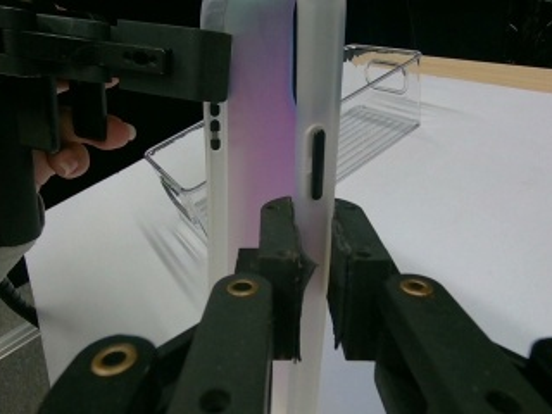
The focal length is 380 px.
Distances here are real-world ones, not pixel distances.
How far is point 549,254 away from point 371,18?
4.419 ft

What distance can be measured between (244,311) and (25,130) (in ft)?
0.601

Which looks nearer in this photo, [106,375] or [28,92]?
[106,375]

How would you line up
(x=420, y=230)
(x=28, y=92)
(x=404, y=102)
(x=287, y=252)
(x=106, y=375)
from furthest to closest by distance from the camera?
(x=404, y=102) → (x=420, y=230) → (x=28, y=92) → (x=287, y=252) → (x=106, y=375)

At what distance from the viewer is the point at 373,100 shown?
1.146ft

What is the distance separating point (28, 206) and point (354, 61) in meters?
0.335

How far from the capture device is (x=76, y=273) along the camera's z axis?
1.123 feet

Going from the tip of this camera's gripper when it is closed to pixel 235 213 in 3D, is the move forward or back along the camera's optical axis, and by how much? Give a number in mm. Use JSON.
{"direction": "forward", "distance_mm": 49}

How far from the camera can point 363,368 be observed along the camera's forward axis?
8.23 inches

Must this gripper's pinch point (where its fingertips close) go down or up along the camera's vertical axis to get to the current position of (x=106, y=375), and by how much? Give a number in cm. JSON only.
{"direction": "down", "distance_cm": 1.8}

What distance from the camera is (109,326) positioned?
281 millimetres

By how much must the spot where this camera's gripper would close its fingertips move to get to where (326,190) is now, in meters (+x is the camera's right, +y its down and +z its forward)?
(0.002, -0.010, -0.028)

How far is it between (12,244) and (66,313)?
0.130m

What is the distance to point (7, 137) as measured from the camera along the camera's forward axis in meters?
0.190

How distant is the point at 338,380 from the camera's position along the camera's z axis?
20.7 centimetres

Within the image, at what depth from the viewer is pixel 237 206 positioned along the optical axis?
0.523 feet

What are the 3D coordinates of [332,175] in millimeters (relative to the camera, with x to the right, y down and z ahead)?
(13, -7, 84)

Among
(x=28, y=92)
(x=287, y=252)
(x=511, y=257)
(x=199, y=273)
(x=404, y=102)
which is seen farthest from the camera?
(x=404, y=102)

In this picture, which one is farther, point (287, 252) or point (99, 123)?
point (99, 123)

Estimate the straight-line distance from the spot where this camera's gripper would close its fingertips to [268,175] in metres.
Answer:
0.035

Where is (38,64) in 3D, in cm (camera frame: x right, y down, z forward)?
(-9.6, -5.7, 15.0)

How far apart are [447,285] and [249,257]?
0.190 meters

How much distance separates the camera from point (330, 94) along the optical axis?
7.7cm

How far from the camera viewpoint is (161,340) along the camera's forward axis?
25.9 cm

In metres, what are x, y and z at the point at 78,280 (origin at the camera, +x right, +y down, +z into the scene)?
(-0.176, 0.066, 0.334)

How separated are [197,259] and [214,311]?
258mm

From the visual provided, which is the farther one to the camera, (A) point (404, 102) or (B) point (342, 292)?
(A) point (404, 102)
